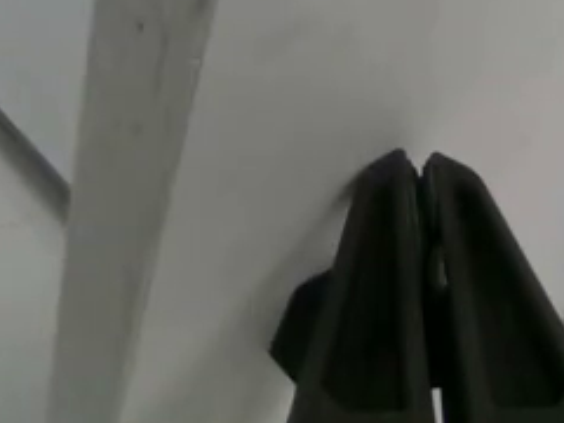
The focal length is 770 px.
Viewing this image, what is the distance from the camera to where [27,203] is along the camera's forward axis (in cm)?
100.7

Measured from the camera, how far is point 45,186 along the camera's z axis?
1.027 m

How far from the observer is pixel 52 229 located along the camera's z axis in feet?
3.200

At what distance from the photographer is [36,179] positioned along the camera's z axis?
103.7cm
